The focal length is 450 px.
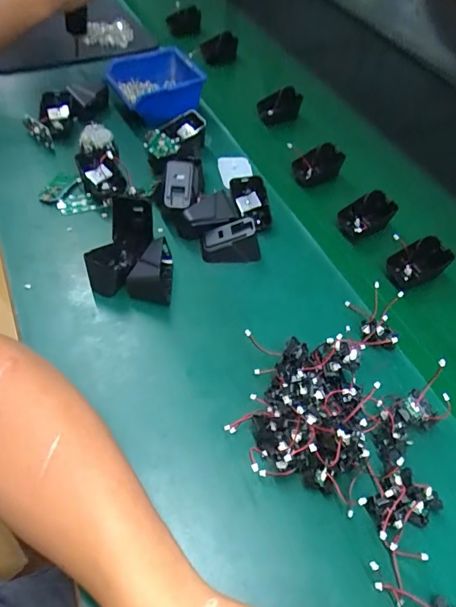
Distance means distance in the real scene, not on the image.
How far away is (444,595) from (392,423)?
127mm

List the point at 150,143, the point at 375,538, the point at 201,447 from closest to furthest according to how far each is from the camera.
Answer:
the point at 375,538
the point at 201,447
the point at 150,143

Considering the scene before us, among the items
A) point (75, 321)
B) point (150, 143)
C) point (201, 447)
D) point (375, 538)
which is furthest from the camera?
point (150, 143)

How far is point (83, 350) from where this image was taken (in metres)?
0.439

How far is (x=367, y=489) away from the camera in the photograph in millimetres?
369

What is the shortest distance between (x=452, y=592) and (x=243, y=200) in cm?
43.7

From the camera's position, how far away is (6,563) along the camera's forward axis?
1.755 ft

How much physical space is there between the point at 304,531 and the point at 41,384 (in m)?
0.231

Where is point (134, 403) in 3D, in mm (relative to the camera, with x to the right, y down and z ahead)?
(-86, 93, 420)

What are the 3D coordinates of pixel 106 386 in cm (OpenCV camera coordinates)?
(-11.4, 7.8, 42.8)

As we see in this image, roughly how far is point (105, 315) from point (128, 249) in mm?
85

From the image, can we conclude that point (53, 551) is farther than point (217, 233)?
No

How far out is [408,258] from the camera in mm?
528

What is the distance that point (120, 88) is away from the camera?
0.690m

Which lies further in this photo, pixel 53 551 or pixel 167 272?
pixel 167 272

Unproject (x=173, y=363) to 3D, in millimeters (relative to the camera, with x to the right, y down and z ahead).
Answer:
(-52, 58, 437)

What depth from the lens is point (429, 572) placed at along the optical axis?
0.341 metres

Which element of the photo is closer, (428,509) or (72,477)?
(72,477)

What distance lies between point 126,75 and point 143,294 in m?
0.373

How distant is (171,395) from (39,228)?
26.8 cm

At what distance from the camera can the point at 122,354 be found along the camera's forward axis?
1.458 feet

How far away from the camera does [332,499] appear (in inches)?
14.60

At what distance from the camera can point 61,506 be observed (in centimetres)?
29.3
